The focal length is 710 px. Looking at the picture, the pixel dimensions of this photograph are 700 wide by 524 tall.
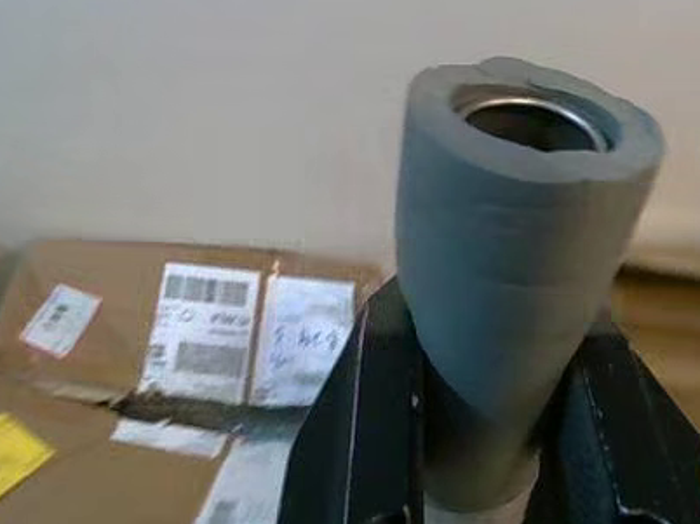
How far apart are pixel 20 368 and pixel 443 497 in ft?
2.128

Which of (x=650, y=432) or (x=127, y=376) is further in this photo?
(x=127, y=376)

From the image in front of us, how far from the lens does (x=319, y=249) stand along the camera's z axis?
0.703 metres

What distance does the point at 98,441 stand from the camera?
2.088ft

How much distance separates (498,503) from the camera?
9.9 cm

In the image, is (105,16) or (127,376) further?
(127,376)

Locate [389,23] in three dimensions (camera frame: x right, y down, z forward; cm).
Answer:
(2.8, -16.9, 48.8)

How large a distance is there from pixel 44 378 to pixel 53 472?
9.0 centimetres

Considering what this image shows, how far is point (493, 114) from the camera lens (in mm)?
75

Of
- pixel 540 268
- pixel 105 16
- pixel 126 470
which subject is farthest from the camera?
pixel 126 470

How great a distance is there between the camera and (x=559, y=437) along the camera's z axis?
81mm

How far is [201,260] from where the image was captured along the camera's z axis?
2.349ft

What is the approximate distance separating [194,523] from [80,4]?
0.401 m

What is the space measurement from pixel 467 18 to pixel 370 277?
0.959 ft

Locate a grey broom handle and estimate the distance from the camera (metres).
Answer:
(512, 263), 0.064 metres

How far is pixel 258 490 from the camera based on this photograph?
607mm

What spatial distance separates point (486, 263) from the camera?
2.55 inches

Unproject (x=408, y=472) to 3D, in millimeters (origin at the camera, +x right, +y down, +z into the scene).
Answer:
(5, 19, 66)
